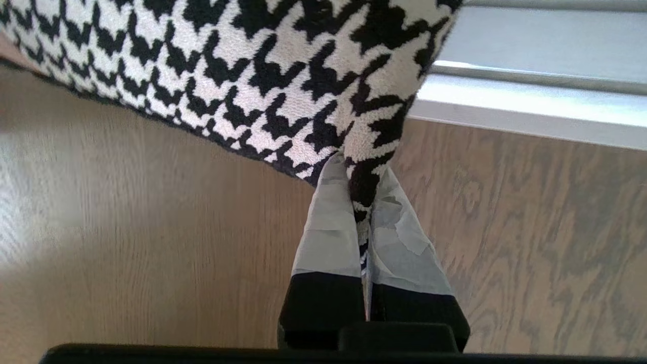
Using depth, how far is the pillow near x=283, y=76 from pixel x=191, y=232?
a: 288.7 cm b: 34.0 cm c: 69.4 cm d: 141.5 cm

b

Judging by depth only, is the pillow near x=283, y=76 nearer to the viewer than pixel x=191, y=232?
a: Yes b: No

a

Quick one: depth of pixel x=308, y=104?
a: 23.1 cm b: 47.1 cm c: 5.6 cm d: 11.3 cm

d

Depth to pixel x=111, y=158, please.
a: 139.3 cm b: 41.2 cm c: 256.2 cm d: 75.7 cm

b

I'd like to know the distance between pixel x=213, y=261 and pixel x=111, y=158.
a: 65.4 cm b: 35.1 cm c: 121.9 cm d: 18.8 cm

d

Identify the one closer to the camera: pixel x=597, y=244 or pixel x=213, y=261.
a: pixel x=597, y=244 b: pixel x=213, y=261

a

Is pixel x=596, y=348 less than 52 cm from the camera?
a: No b: Yes

b

